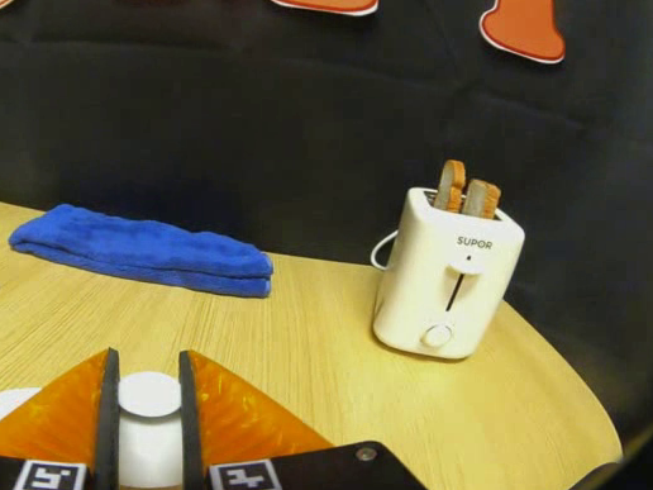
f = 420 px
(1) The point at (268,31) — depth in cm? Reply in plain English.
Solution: 45.2 centimetres, roughly.
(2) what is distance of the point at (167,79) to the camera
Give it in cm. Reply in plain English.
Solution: The depth is 47.0 centimetres.
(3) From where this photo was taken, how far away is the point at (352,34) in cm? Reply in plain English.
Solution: Estimated at 46.3 centimetres.
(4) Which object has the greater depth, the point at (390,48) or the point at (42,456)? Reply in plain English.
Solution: It would be the point at (390,48).
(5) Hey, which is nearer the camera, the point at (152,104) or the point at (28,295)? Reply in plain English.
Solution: The point at (28,295) is nearer the lens.
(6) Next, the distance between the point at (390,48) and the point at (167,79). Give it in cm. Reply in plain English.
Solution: Best guess: 30.9 centimetres.
